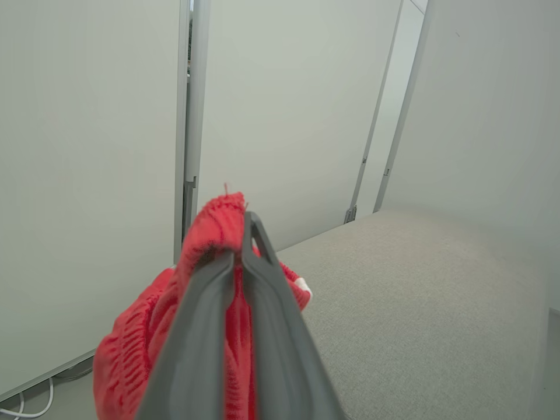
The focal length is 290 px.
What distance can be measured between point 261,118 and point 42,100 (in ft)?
1.860

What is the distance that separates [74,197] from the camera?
0.533m

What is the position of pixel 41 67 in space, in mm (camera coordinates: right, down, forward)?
(-405, -244, 422)

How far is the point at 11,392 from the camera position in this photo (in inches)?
21.56

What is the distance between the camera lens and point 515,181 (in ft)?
3.902

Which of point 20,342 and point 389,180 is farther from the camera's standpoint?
point 389,180

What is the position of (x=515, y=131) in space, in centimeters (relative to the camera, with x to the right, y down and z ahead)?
(89.5, -30.0, 115.5)

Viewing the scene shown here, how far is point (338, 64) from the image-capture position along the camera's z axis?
1073mm

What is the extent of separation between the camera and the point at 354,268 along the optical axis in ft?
2.330

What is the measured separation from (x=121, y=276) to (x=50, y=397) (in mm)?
333

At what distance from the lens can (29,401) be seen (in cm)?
59.8

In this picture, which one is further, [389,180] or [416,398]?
[389,180]

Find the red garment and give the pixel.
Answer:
(215, 233)

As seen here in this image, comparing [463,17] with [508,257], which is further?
[463,17]

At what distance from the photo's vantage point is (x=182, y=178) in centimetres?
73.6

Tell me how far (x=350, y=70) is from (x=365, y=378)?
1.077m

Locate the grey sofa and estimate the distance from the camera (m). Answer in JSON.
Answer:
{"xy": [426, 291], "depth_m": 0.658}

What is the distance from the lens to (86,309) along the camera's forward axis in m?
0.634

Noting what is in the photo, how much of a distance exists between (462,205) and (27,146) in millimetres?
1514
